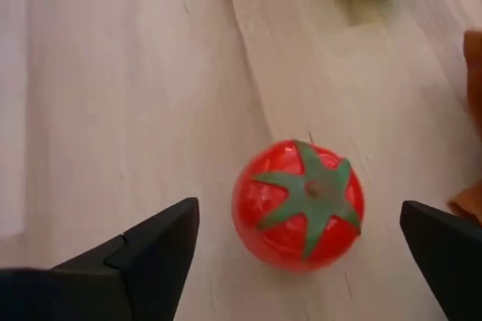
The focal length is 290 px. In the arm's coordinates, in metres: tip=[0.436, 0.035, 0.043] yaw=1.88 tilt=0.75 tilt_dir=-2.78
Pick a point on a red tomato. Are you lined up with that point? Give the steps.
Red tomato: at (298, 205)
Spot straight below the gripper: (299, 212)
Offset right in the image ≈ -0.001 m
Offset up in the image ≈ 0.001 m
Image right, in the arm's axes = (cos(yaw), sin(yaw)) = (cos(1.88), sin(1.88)) = (-0.304, 0.953)
Image up, in the arm's axes = (-sin(yaw), cos(yaw)) = (-0.953, -0.304)
Move = offset right · image right + offset up · image up = -0.001 · (-0.304, 0.953) + 0.001 · (-0.953, -0.304) = (-0.001, -0.001) m
New position = tip + move = (0.436, 0.035) + (-0.001, -0.001) = (0.435, 0.034) m
Distance to move = √((-0.001)² + (-0.001)²) = 0.001 m
Lined up (within 0.02 m)? 0.001 < 0.02, so yes
